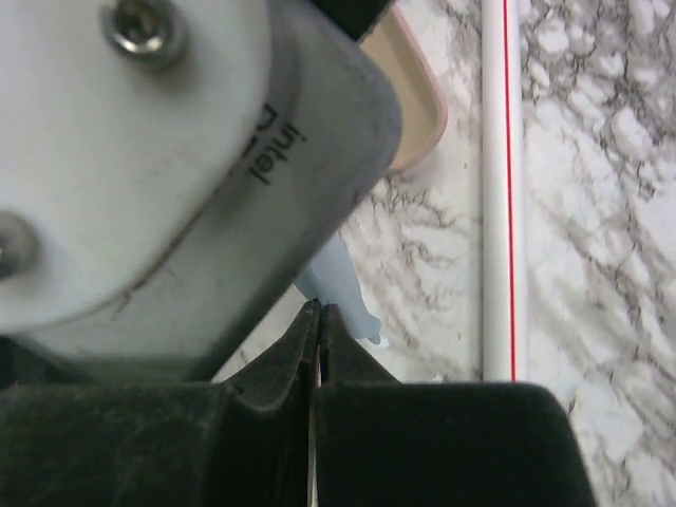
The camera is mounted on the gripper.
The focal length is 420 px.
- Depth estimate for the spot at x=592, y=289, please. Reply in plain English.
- The distance between the lens and the spot at x=592, y=289 is 257 millimetres.
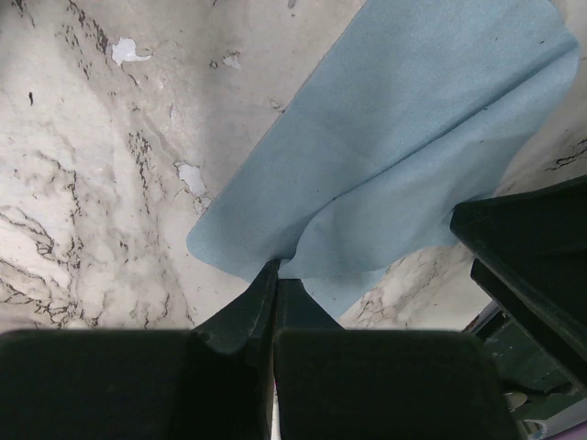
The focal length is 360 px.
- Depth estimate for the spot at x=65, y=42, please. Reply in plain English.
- The distance between the lens and the spot at x=65, y=42 is 91 millimetres.
